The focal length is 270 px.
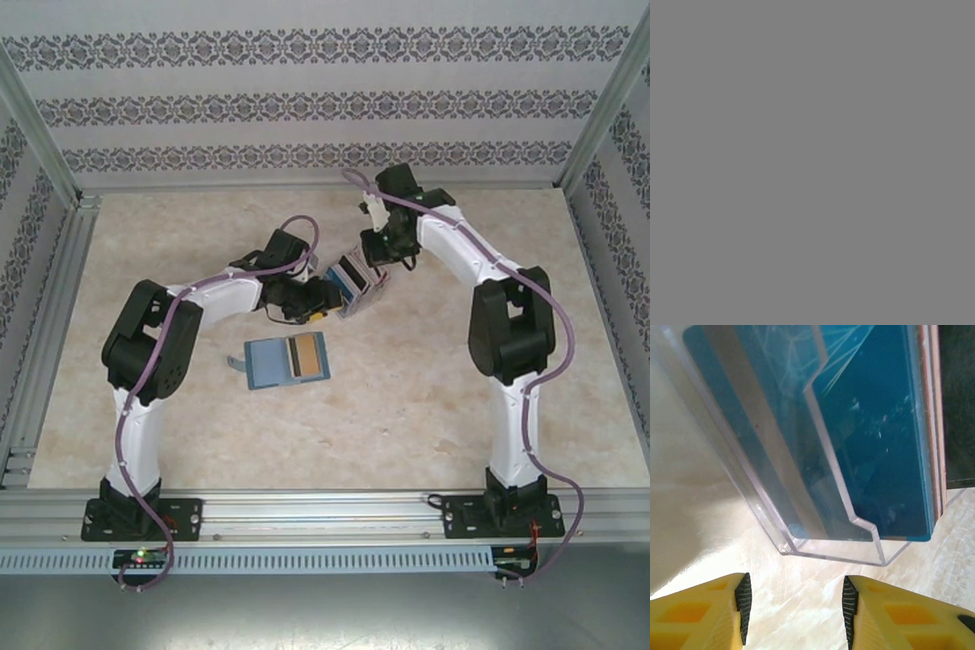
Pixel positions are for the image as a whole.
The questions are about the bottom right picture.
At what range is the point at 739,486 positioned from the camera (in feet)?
0.337

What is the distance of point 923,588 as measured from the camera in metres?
0.293

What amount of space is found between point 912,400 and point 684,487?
74 mm

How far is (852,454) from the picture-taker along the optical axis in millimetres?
77

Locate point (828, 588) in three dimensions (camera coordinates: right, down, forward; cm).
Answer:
(1.0, 6.2, 16.4)

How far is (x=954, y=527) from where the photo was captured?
322 mm

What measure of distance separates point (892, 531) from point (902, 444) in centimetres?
3.4

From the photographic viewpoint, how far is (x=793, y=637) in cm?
15.1

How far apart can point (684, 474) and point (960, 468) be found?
0.098m

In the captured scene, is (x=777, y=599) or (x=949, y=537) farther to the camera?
(x=949, y=537)

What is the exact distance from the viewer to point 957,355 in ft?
0.251

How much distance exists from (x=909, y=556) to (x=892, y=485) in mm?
187

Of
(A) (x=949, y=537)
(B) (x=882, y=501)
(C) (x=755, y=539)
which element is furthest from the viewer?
(A) (x=949, y=537)

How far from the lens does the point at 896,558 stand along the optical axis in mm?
225

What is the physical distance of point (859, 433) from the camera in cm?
7.2

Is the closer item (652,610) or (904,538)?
(652,610)

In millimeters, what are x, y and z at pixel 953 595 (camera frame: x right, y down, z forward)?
(206, 158, 398)

